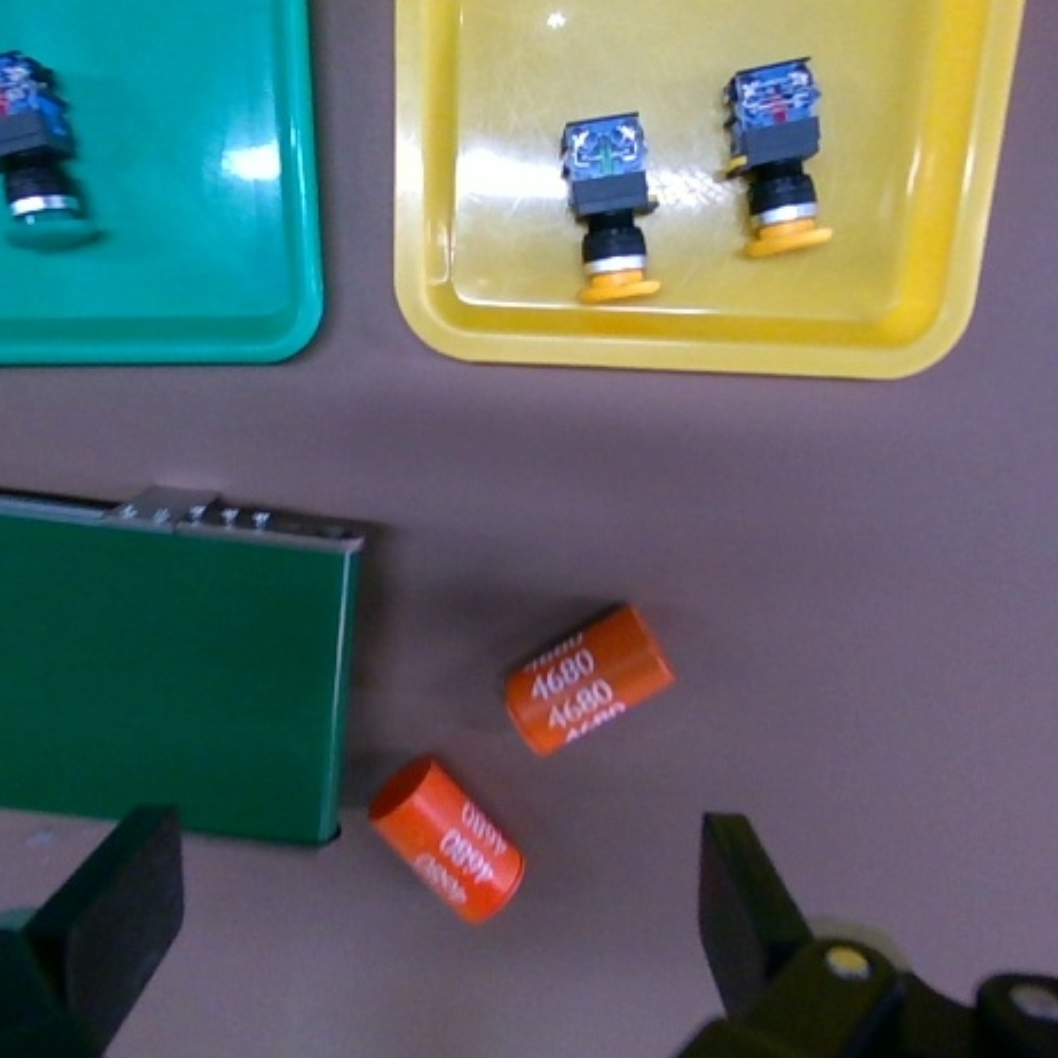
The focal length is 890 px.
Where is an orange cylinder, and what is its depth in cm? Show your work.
Pixel: (422, 811)
Endpoints: (390, 779), (505, 903)
Size in the image = sqrt((505 - 390)**2 + (903 - 779)**2) = 169 px
Actual size ~ 9.0 cm
Depth = focal length * actual size / size in the image = 890 * 9.0 / 169 = 47.4 cm
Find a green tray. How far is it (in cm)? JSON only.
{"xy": [177, 62], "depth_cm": 40.8}
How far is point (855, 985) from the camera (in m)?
0.100
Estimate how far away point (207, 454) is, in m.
0.453
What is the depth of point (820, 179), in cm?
41.5
